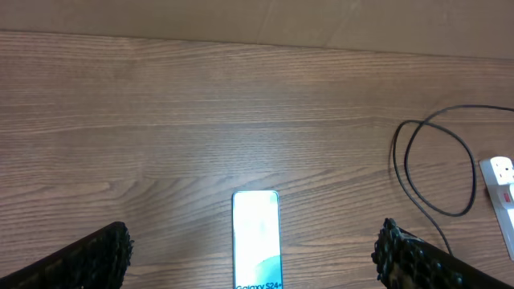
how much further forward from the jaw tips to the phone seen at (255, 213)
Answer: About 25.8 centimetres along the axis.
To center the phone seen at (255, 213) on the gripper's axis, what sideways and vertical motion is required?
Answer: You'd move 0.3 centimetres left and 21.3 centimetres down.
